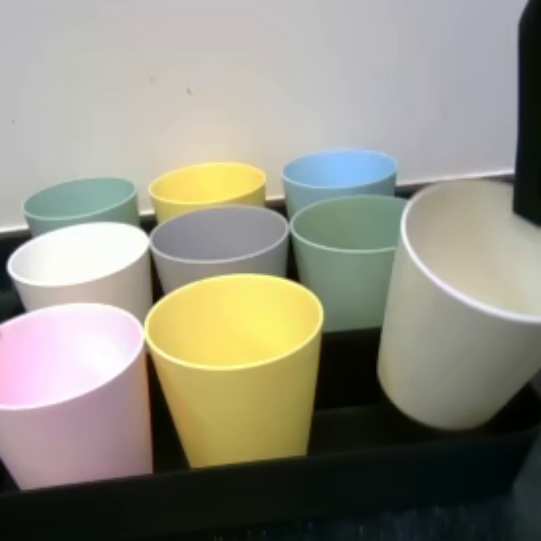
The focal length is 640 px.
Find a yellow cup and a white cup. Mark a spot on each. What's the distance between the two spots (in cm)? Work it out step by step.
Yellow cup: at (236, 325), depth ≈ 29.1 cm
White cup: at (108, 252), depth ≈ 34.5 cm
Difference across the image ≈ 8.1 cm
Depth difference = 34.5 - 29.1 = 5.4 cm
Straight-line distance = √(difference across the image² + depth difference²) = √(8.1² + 5.4²) = 9.7 cm
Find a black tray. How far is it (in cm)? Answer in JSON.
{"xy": [385, 464], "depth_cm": 25.8}
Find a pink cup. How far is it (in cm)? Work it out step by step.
Pixel: (50, 371)
Opposite edges: (43, 309), (66, 482)
Size in pixels = √((66 - 43)² + (482 - 309)²) = 175 px
True size ≈ 7.5 cm
Distance from the camera = focal length · true size / size in pixels = 640 · 7.5 / 175 = 27.4 cm
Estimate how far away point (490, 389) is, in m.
0.244
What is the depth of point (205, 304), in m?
0.282
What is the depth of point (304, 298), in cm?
26.6
